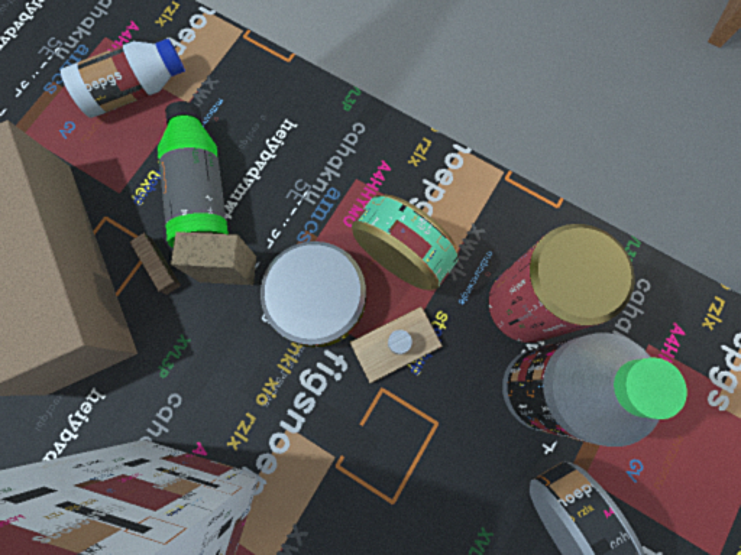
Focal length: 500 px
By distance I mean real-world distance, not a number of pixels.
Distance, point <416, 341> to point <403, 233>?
Roughly 4.1 inches.
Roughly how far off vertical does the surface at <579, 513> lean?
Roughly 58 deg.
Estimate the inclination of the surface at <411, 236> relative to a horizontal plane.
Roughly 9 deg.
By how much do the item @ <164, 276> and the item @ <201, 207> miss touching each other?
Roughly 0.6 inches.
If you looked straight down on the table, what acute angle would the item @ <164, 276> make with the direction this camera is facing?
Roughly 33 deg.
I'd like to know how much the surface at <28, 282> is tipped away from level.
Roughly 0 deg.
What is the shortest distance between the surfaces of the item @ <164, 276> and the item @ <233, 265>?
Roughly 0.6 inches.
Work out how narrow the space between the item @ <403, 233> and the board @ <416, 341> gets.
Roughly 0.6 inches.
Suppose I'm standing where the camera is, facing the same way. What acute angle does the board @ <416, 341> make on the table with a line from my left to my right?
Roughly 27 deg.
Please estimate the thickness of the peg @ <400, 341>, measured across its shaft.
Roughly 0.7 inches.
